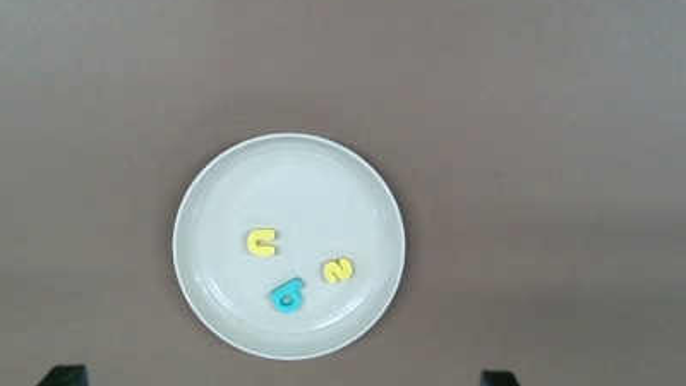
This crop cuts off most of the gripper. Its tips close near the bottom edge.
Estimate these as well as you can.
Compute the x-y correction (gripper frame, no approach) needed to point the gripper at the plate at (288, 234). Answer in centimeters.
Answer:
left 2.4, then down 6.9
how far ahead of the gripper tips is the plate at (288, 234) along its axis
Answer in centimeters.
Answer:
41.7
